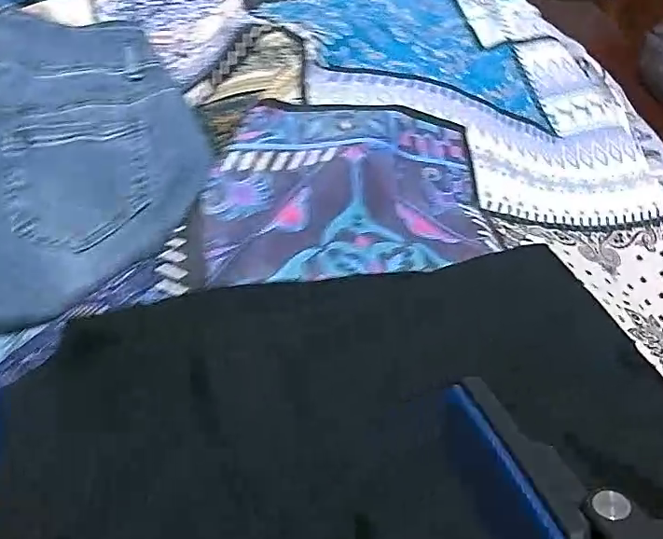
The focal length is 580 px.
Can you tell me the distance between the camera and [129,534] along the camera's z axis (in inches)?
7.08

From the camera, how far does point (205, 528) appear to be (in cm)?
18.4

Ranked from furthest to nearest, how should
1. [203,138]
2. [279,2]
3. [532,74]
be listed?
1. [279,2]
2. [532,74]
3. [203,138]

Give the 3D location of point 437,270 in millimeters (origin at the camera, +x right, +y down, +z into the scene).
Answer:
(53, 1, 281)

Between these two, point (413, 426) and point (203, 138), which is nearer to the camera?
point (413, 426)

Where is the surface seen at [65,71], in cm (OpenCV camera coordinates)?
(-22.8, -17.3, 44.0)

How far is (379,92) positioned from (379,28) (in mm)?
101

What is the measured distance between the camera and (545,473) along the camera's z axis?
85mm

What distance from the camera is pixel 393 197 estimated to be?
13.97 inches

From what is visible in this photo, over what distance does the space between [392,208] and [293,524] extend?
212 millimetres

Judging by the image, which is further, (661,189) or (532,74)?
(532,74)

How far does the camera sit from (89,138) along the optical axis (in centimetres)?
41.3

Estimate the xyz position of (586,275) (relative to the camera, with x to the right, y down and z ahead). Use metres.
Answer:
(0.178, 0.007, 0.371)

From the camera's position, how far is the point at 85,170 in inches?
15.45

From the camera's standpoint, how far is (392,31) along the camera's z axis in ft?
1.521

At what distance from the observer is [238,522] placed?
18.6cm

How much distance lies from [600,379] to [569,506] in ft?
0.656

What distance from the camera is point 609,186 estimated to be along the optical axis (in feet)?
1.534

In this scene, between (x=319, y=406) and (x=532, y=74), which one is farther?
(x=532, y=74)

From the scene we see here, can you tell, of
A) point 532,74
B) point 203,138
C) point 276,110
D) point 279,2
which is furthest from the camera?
point 279,2

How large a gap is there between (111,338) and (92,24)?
0.411 m

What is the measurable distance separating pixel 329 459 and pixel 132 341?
10.1 centimetres

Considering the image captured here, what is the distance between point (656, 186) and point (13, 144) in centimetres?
55.8
